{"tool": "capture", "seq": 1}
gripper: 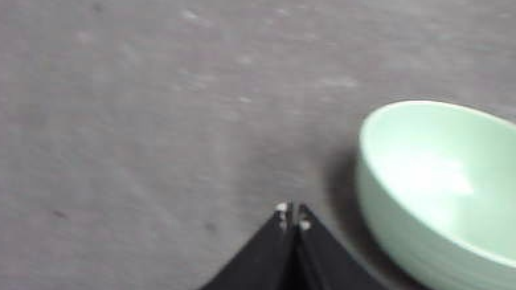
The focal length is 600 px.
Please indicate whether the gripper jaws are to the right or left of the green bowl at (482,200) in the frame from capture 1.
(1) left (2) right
(1) left
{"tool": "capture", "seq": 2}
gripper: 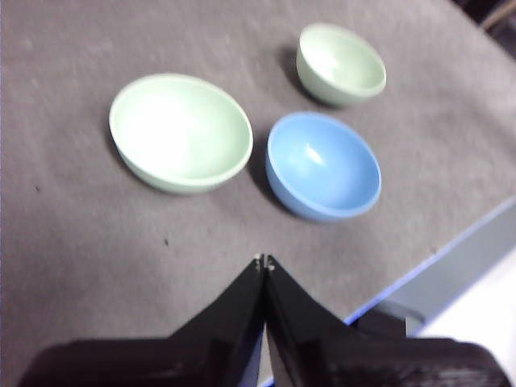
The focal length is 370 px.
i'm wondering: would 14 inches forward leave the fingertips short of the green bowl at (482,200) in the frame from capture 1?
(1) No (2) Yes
(1) No
